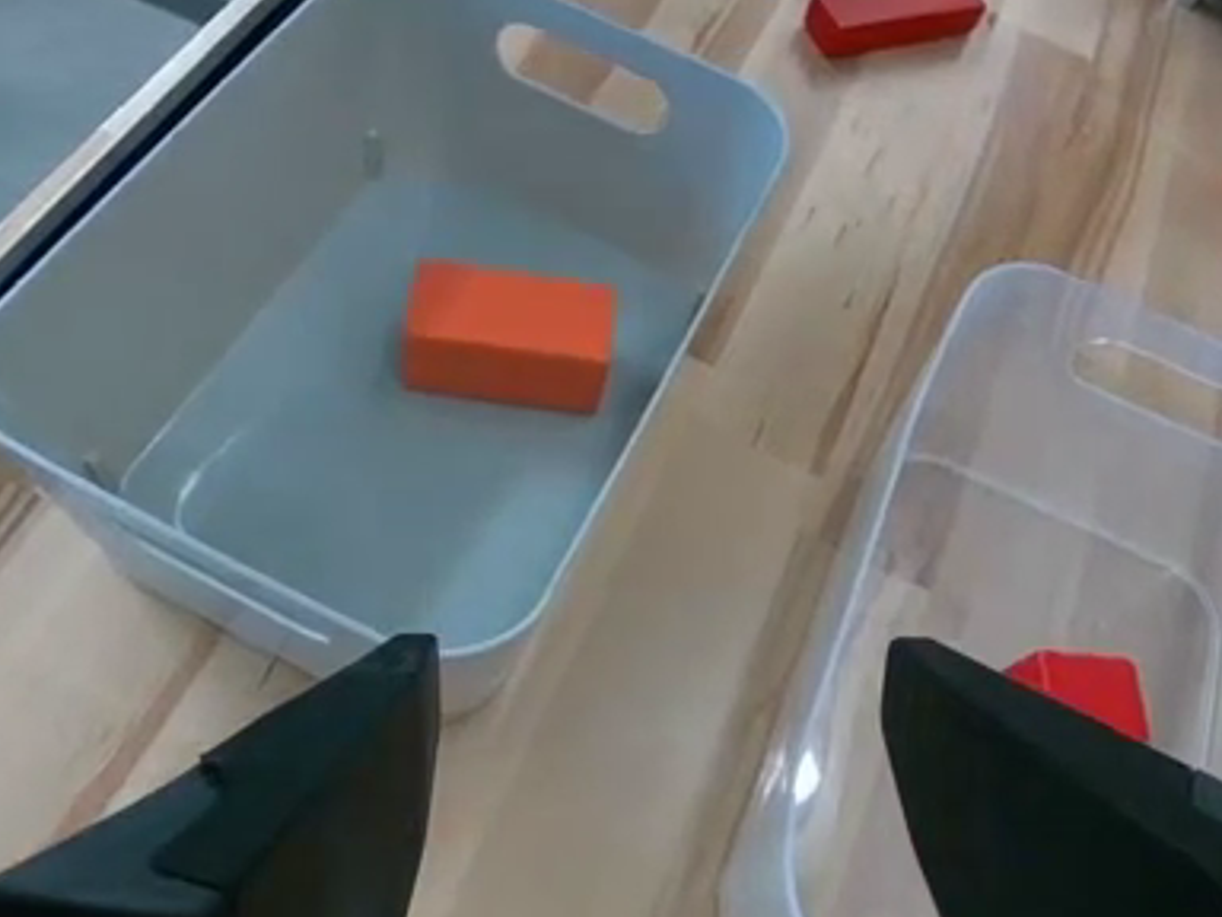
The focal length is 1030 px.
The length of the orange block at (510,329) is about 5.9 cm.
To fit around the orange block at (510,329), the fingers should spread 3.9 cm.
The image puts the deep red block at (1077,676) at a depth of 27.9 cm.
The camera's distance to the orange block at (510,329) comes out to 30.4 cm.
